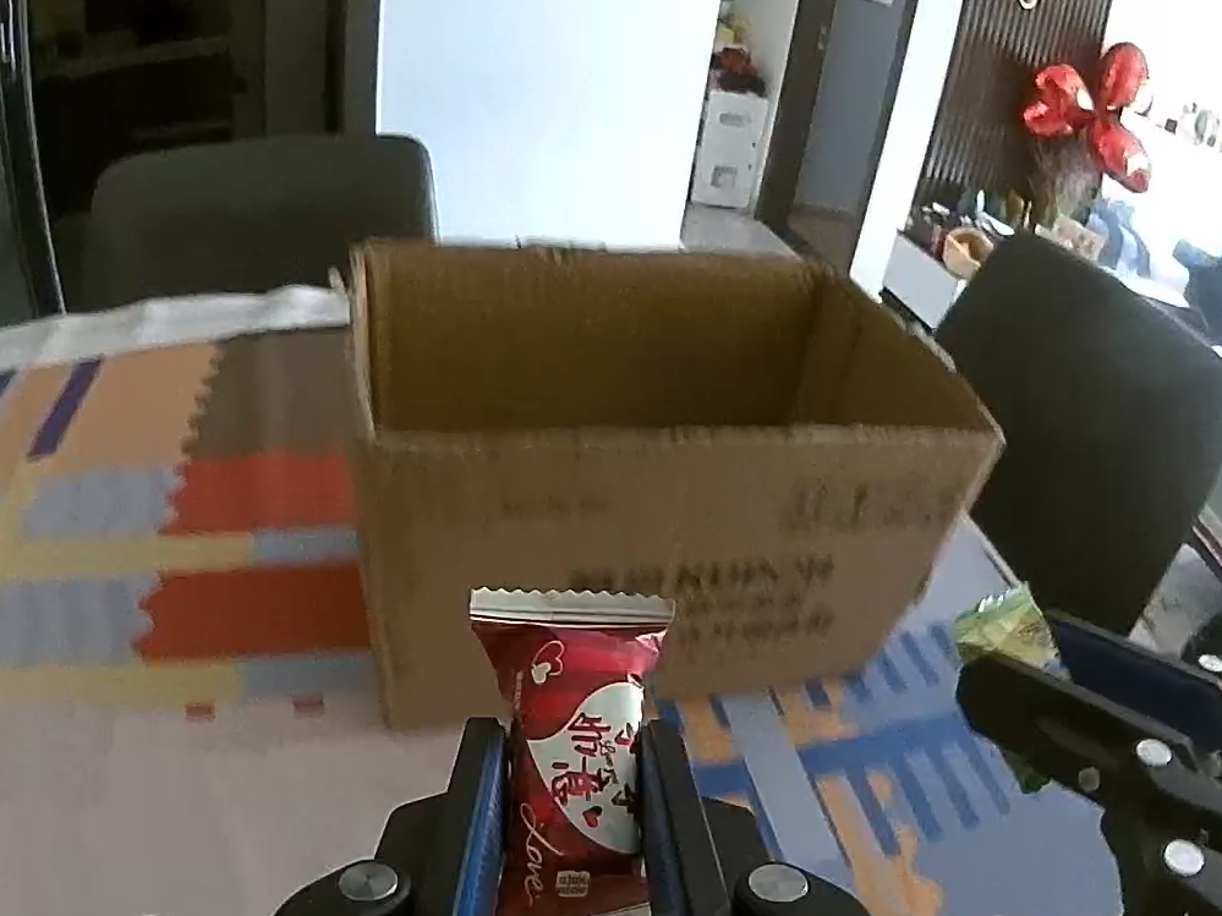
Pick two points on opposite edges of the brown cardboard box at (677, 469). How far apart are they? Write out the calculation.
True size: about 19.7 cm
Edge pixels: (670, 253), (686, 693)
Apparent size = sqrt((686 - 670)^2 + (693 - 253)^2) = 440 px
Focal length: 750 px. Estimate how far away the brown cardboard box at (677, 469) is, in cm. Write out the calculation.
Distance = focal length * true size / apparent size = 750 * 19.7 / 440 = 33.6 cm
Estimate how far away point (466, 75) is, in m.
1.105
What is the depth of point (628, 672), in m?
0.115
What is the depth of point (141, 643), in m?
0.313
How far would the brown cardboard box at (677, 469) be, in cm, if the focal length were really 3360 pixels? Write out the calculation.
Distance = focal length * true size / apparent size = 3360 * 19.7 / 440 = 150.4 cm
